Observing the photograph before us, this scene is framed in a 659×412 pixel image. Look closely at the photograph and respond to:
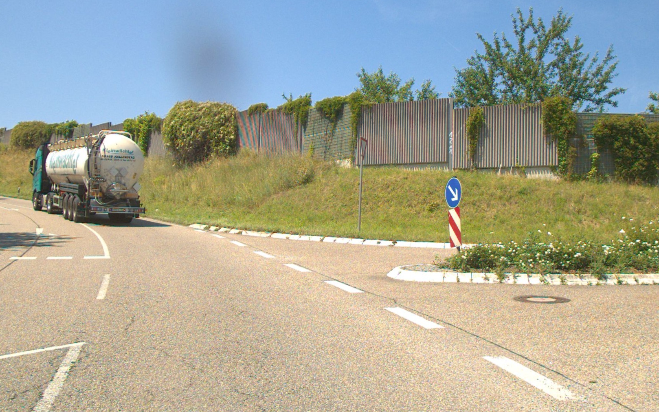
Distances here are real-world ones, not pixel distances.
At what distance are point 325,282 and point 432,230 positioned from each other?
32.0 feet

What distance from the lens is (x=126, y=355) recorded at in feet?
21.1

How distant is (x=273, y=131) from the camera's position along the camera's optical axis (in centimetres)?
3998

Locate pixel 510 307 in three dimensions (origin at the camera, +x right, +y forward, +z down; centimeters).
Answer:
(254, 921, 135)

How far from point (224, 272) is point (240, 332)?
18.1 feet

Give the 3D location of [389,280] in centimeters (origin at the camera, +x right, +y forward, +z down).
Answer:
(107, 1177, 128)

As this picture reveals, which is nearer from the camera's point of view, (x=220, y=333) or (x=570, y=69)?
(x=220, y=333)

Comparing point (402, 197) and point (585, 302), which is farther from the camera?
point (402, 197)

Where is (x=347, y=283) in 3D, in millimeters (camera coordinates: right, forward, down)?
(313, 11509, 1287)

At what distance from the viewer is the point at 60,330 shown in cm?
756

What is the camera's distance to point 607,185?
27.0 meters

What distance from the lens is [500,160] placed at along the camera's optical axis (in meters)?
29.4

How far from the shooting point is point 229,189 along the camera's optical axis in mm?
33928

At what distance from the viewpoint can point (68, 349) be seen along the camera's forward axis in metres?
6.67

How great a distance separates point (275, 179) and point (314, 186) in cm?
266

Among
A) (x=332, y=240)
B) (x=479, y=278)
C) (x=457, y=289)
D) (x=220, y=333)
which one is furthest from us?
(x=332, y=240)

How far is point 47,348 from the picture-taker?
6.68 meters

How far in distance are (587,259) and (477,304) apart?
4052mm

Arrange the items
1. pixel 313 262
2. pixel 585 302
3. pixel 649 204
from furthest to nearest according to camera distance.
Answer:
pixel 649 204, pixel 313 262, pixel 585 302

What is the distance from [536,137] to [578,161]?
2009mm

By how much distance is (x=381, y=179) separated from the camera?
29316 mm

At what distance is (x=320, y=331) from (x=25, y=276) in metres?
7.05
